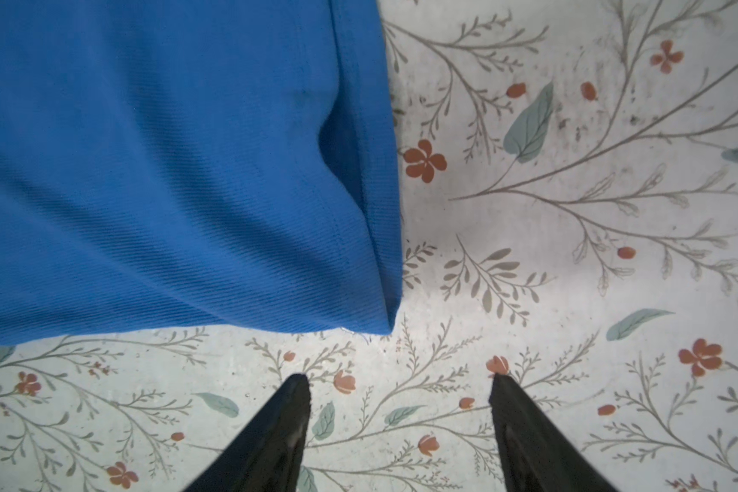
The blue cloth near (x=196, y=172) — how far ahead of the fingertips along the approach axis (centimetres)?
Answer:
6.8 centimeters
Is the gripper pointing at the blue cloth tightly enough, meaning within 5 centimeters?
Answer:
No
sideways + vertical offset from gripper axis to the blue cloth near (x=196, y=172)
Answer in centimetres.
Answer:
9.2 centimeters left, then 4.9 centimeters up
